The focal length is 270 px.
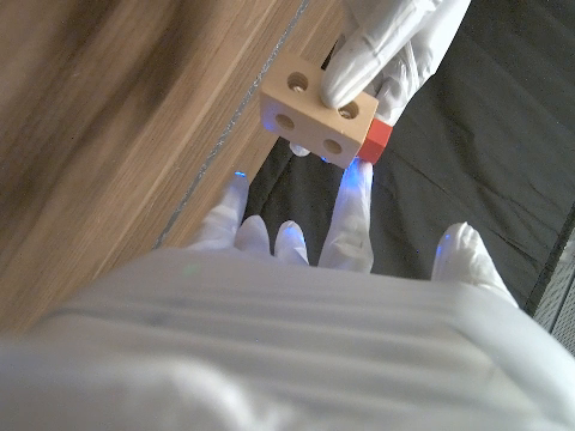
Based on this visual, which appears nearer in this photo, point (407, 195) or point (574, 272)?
point (407, 195)

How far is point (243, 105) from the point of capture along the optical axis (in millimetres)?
441

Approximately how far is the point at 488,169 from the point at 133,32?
0.82 m

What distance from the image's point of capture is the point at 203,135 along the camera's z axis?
0.38 metres

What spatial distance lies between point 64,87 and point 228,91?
20.6cm

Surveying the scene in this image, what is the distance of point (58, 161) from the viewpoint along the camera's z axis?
22.2 cm

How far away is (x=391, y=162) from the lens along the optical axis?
0.68 m

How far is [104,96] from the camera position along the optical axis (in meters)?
0.23

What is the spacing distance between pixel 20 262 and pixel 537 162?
1.04 m

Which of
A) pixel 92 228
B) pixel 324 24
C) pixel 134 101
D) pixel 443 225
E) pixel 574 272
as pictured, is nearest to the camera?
pixel 134 101

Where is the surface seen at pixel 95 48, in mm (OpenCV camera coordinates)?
(-127, -104, 202)

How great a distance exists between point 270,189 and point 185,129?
35.7cm

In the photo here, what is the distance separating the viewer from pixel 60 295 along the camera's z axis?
0.30 meters

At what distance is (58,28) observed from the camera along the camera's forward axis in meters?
0.18

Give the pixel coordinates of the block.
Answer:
[316, 114]

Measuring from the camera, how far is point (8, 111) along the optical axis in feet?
0.59

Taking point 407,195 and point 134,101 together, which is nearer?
point 134,101

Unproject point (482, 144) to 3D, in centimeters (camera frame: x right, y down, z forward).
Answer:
(54.8, -18.5, 68.7)
